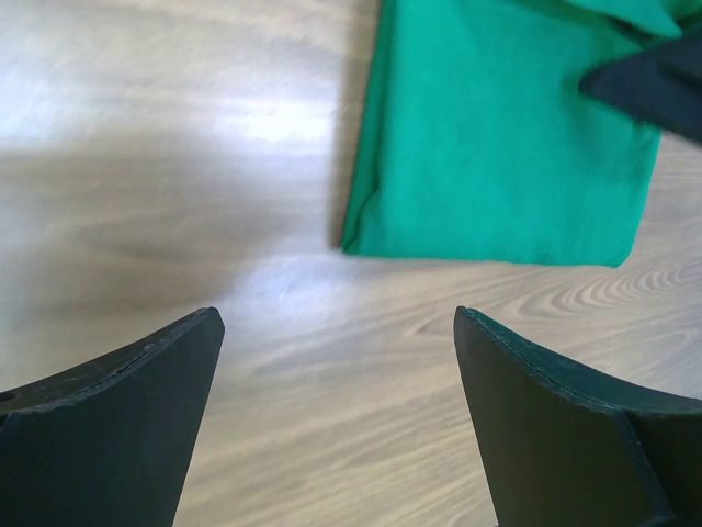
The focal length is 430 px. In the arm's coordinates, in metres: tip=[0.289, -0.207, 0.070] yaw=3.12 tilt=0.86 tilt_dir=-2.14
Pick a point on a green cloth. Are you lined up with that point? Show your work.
Green cloth: pixel (488, 161)
Spot straight below the gripper: (275, 285)
Gap right in the picture ≈ 0.115 m
Gap up in the picture ≈ 0.057 m
Picture right, in the arm's axes = (cos(yaw), sin(yaw)) = (cos(3.12), sin(3.12)) = (-1.000, 0.022)
Picture up, in the arm's axes = (-sin(yaw), cos(yaw)) = (-0.022, -1.000)
Move = gap right · picture right + gap up · picture up = 0.115 · (-1.000, 0.022) + 0.057 · (-0.022, -1.000) = (-0.116, -0.054) m
Target = tip + move = (0.289, -0.207) + (-0.116, -0.054) = (0.173, -0.261) m
Length of the move = √((-0.116)² + (-0.054)²) = 0.128 m
Lined up (within 0.02 m)? 0.128 ≥ 0.02, so no
